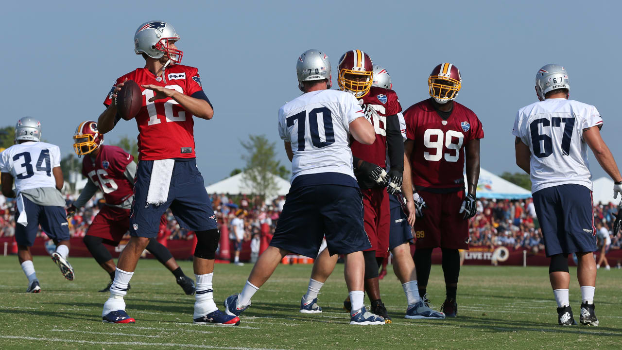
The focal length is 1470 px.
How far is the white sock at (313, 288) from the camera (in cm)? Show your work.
Edges: (315, 280), (307, 302)
Physical size ≈ 21.1 cm
Apparent size = √((315 − 307)² + (302 − 280)²) = 23 px
Distance from the camera = focal length × physical size ÷ apparent size = 1470 × 21.1 ÷ 23 = 1348.6 cm
